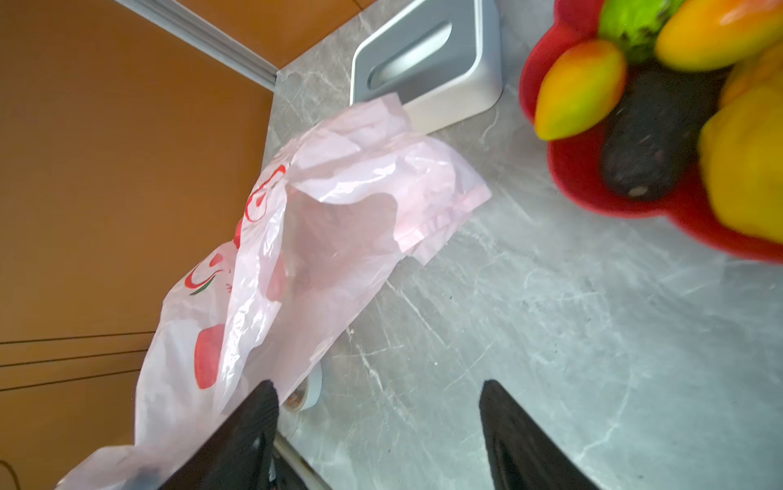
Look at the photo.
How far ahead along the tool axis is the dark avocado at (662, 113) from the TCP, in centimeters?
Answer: 11.5
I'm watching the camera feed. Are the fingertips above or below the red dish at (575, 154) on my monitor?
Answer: Below
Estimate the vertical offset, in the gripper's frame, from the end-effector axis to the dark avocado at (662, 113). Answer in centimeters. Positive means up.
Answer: +7.5
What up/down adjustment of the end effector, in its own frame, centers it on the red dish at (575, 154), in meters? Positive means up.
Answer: +0.046
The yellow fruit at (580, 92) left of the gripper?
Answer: Nope
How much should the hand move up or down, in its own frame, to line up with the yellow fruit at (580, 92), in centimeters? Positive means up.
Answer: +8.6
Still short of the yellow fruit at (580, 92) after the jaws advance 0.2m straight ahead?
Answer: Nope
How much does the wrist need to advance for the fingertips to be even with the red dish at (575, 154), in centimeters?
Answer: 15.0
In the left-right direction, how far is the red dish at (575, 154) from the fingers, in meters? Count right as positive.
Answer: +0.150
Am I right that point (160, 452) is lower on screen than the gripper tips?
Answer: Yep
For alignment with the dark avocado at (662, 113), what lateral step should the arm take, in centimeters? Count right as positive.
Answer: +17.0
